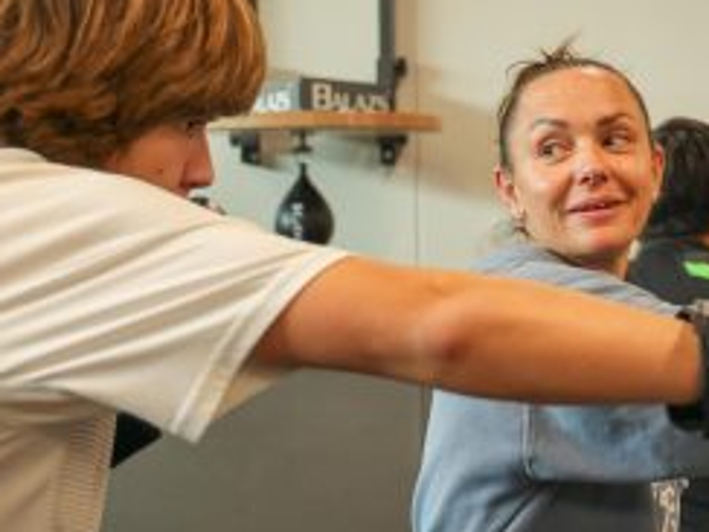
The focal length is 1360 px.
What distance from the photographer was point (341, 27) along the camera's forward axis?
12.0ft

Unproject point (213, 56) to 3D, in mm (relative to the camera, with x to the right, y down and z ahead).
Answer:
(-109, -164, 1075)

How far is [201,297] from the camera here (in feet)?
2.83

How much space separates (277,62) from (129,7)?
269cm

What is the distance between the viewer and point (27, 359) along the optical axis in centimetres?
90

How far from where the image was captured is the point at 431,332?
2.85 feet

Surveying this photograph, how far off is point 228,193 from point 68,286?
2848 millimetres

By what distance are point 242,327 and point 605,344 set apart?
0.24 m

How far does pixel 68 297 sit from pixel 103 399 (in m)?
0.07

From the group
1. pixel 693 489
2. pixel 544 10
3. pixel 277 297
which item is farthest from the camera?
pixel 544 10

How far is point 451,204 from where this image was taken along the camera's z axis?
3672 millimetres

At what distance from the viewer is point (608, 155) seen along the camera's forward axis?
1495 millimetres

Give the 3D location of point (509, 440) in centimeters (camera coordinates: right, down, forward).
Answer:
(14, 16, 122)

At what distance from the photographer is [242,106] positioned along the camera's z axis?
1.14 metres

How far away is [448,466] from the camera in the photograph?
1299 mm

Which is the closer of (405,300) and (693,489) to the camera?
(405,300)

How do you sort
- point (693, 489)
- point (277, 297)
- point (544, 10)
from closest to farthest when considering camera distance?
point (277, 297)
point (693, 489)
point (544, 10)

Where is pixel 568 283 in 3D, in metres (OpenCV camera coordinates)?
(0.19, 0.02, 1.21)

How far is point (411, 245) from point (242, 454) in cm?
72

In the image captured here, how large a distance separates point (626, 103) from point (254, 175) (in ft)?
7.40

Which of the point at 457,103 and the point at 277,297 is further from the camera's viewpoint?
the point at 457,103

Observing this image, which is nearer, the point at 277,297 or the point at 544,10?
the point at 277,297

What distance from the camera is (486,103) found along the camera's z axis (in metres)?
3.65
